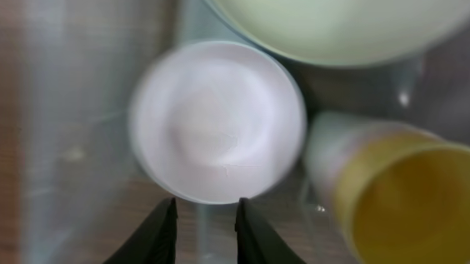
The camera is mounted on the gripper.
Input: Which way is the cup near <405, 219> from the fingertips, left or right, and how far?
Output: right by 11.1 cm
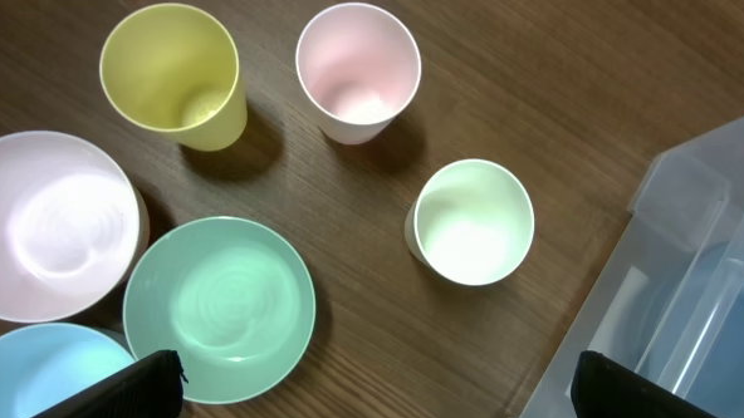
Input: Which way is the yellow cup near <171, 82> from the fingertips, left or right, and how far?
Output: left by 14.9 cm
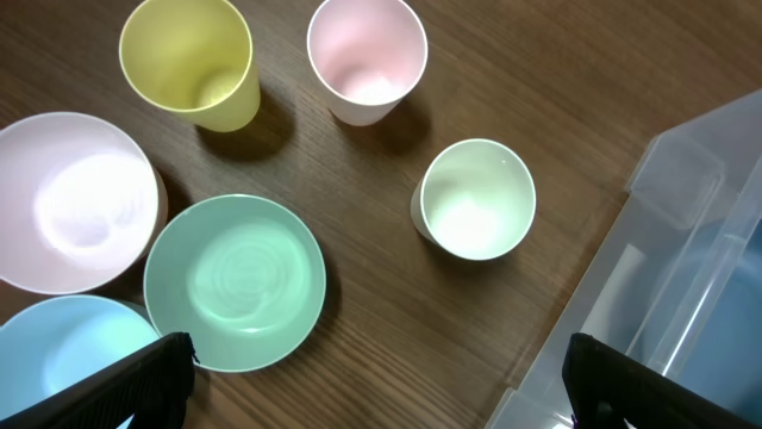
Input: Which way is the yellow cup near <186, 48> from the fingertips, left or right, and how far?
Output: left by 13.9 cm
